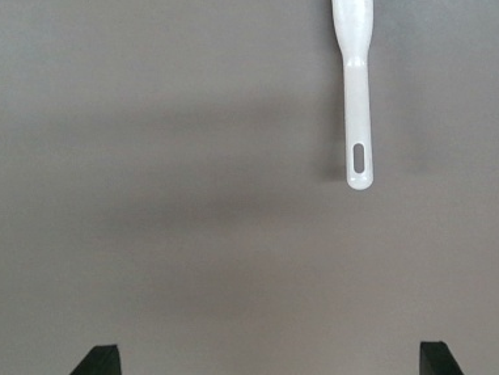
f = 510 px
The brush is on the left or the right of the end effector?
A) left
B) right
B

Along the approach direction, how far must the gripper still advance to reach the brush?
A) 118 millimeters
B) 198 millimeters
C) 332 millimeters
C

Work out whether, in its camera frame, the gripper shifts up or down to point straight at the brush.
A) up
B) down
A

